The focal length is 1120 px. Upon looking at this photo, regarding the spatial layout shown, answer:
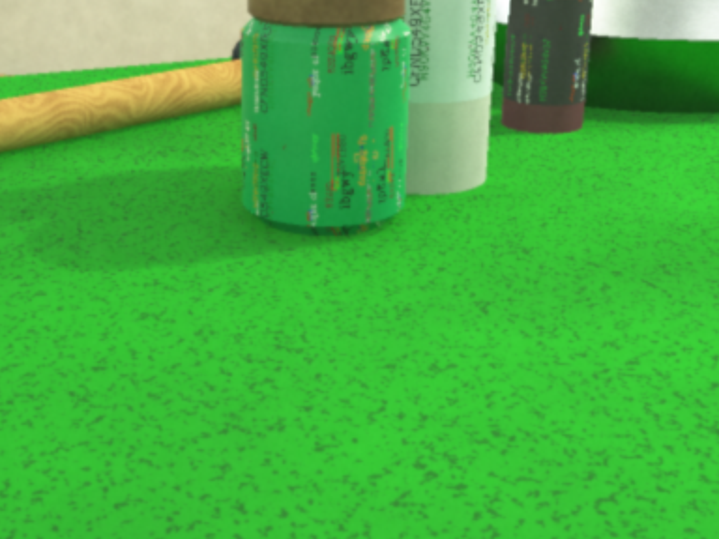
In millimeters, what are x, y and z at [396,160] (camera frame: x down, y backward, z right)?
(-42, -430, 14)

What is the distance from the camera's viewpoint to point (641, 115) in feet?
2.069

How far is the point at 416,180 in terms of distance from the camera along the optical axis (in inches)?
18.97

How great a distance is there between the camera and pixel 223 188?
486 mm

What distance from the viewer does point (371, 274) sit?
15.55 inches

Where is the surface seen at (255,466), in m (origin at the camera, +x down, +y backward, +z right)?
(0.048, -0.274, -0.025)

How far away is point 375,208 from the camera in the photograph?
428 millimetres

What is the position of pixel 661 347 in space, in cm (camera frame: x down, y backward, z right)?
(2.3, -34.6, 9.0)

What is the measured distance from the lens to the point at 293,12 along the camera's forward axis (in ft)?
1.307

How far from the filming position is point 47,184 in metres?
0.485

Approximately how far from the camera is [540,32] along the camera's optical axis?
0.569 m

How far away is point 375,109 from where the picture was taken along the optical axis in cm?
41.3
